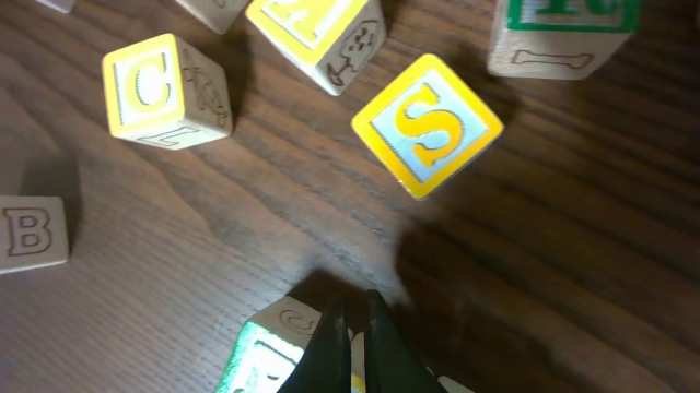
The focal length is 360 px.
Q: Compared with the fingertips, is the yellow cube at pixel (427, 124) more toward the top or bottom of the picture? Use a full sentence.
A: The yellow cube at pixel (427, 124) is closer to the top edge than the fingertips.
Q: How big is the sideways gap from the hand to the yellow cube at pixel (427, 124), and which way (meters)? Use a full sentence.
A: The left-right offset of the yellow cube at pixel (427, 124) with respect to the end effector is 0.022m right.
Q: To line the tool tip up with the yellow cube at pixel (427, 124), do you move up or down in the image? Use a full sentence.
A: To line up on the yellow cube at pixel (427, 124), the camera view shows the gripper should go up.
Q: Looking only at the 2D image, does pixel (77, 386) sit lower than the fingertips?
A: Yes.
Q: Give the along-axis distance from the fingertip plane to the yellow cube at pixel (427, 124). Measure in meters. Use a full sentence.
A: To be level with the yellow cube at pixel (427, 124), the gripper must still advance 0.023m.
